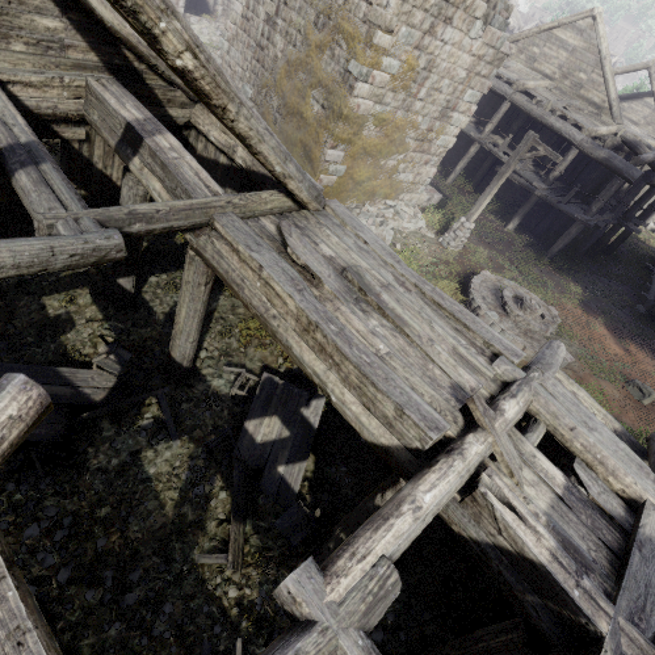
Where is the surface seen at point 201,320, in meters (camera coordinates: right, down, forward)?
(-2.42, -0.11, 7.84)

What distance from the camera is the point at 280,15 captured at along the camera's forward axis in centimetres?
1472

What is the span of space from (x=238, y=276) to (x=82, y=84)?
17.6ft

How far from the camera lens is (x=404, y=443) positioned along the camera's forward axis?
493 centimetres

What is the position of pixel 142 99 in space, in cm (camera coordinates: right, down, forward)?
(-392, -480, 870)

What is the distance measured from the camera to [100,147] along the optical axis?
8961mm

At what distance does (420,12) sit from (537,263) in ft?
39.8

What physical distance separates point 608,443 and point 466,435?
7.88 feet

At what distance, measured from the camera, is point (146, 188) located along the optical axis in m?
7.13

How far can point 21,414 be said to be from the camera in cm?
287

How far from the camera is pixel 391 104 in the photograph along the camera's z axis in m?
13.9

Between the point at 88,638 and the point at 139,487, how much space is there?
2.29 m

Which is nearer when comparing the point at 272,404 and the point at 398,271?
the point at 398,271

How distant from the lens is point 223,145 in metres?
9.19

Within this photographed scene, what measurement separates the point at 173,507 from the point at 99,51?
28.2 feet

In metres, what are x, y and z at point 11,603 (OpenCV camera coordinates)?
(-1.90, 1.66, 2.35)

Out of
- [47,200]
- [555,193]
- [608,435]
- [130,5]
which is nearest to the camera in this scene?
[130,5]

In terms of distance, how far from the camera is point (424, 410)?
4.92 m

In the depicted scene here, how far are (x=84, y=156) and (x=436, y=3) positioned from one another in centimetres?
1034

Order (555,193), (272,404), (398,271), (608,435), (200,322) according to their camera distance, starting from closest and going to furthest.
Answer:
(608,435)
(398,271)
(200,322)
(272,404)
(555,193)

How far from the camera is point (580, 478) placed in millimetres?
5381

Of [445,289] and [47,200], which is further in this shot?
[445,289]
